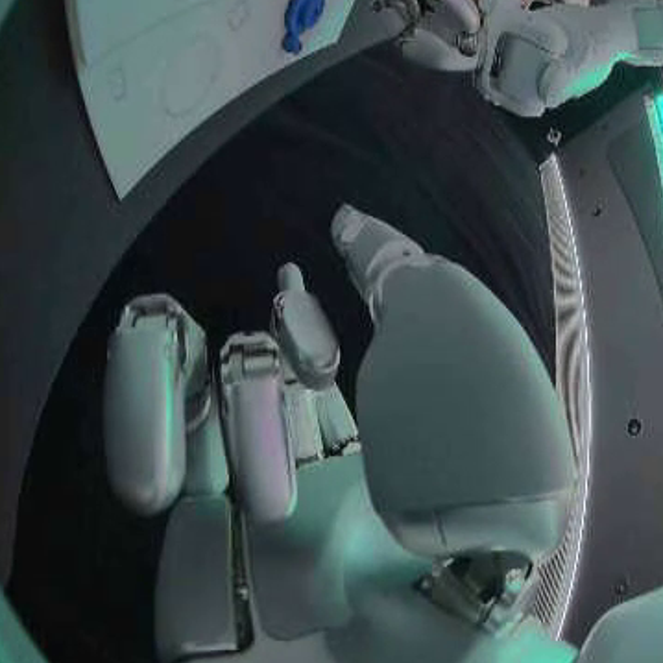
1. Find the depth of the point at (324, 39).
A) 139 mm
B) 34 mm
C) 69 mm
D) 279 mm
D)
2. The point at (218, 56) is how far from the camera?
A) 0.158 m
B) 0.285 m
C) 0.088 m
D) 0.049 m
A)
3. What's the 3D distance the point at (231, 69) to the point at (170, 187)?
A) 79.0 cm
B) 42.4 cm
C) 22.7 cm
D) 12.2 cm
D)
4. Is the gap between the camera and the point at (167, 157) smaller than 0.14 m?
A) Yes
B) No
B)
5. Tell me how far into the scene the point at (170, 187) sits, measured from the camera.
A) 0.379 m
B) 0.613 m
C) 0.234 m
C)
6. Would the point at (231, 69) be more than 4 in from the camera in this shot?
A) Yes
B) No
A)
